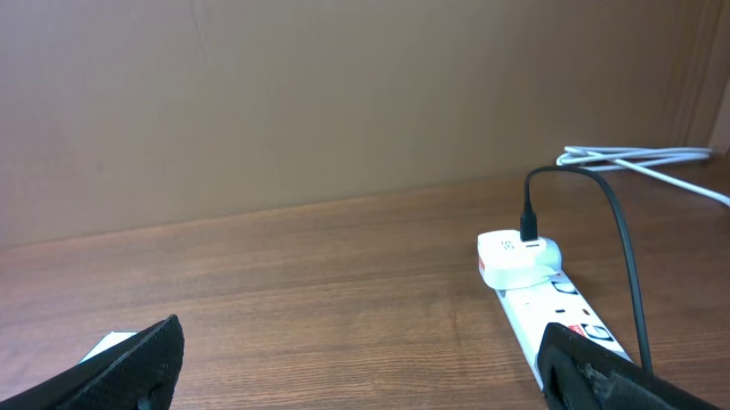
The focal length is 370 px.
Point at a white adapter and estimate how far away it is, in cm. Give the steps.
Pixel: (520, 269)
Edge pixels: (509, 320), (574, 287)
Apparent span = sqrt((574 - 509)^2 + (320 - 287)^2) = 73 px
Real span: about 6.7 cm
Distance from the camera = focal length * real span / apparent span = 370 * 6.7 / 73 = 34.0 cm
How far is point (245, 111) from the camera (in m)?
0.575
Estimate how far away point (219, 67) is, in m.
0.547
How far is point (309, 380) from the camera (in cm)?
30.8
